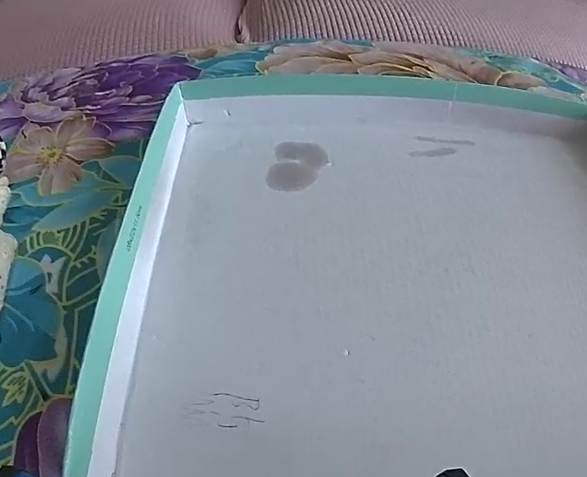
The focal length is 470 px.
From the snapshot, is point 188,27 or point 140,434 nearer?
point 140,434

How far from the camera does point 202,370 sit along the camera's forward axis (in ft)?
0.562

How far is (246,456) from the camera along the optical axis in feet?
0.485

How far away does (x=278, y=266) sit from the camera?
0.206 metres

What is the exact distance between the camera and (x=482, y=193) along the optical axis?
24.0 centimetres

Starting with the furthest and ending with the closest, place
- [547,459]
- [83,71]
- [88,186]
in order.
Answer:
[83,71] > [88,186] > [547,459]

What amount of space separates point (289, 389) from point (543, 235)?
155mm

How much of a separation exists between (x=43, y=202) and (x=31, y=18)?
0.459 meters

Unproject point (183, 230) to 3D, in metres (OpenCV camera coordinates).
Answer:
(-0.053, -0.005, 0.223)

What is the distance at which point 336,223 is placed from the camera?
0.735ft

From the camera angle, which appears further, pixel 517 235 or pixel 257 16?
pixel 257 16

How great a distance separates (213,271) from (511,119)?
21.6cm

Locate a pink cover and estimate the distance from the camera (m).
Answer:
(143, 16), 0.488 m

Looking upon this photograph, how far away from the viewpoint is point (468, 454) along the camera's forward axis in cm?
14.7

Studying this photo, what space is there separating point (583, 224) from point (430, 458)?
164 millimetres

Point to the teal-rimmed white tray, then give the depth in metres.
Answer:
[98,405], 0.144 metres

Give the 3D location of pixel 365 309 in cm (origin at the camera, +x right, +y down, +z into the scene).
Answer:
(3.0, 2.8, 19.0)

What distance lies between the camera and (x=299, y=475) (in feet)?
0.469

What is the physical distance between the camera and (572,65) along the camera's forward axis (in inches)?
17.06
